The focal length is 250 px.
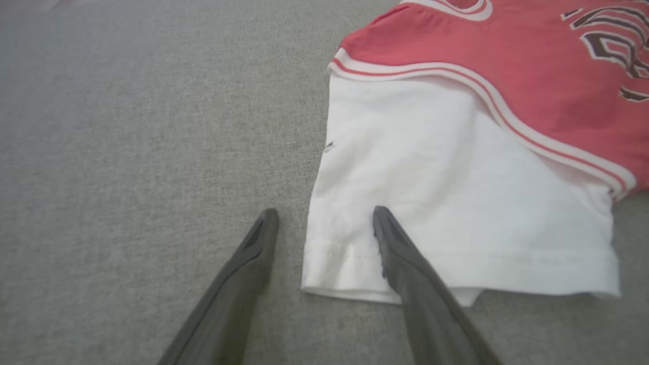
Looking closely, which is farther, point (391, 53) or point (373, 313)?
point (391, 53)

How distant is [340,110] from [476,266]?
3.70 inches

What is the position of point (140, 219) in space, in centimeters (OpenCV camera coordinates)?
(-7.3, 1.0, 9.6)

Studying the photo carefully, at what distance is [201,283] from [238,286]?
2.5cm

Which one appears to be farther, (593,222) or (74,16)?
(74,16)

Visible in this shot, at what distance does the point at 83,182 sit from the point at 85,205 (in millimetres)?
13

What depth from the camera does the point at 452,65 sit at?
0.130 meters

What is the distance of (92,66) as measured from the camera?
150 mm

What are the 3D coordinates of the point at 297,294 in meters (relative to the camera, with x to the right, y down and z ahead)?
(-0.009, 0.036, 0.087)

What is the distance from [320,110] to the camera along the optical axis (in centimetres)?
13.1

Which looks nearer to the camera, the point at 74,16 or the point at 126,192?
the point at 126,192

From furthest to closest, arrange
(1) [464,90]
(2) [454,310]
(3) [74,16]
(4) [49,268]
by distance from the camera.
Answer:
1. (3) [74,16]
2. (1) [464,90]
3. (4) [49,268]
4. (2) [454,310]

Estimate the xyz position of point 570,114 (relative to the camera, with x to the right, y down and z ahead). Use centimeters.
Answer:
(12.5, -4.0, 12.0)

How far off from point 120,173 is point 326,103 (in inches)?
4.04

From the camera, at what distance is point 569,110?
4.73 inches

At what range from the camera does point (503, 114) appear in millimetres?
121

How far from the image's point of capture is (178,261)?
0.089 metres

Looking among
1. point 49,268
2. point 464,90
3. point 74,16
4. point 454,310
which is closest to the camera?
point 454,310

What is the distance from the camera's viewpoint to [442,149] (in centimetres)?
11.1

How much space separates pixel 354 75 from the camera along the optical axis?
0.449 ft

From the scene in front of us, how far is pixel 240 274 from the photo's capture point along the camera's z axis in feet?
0.240
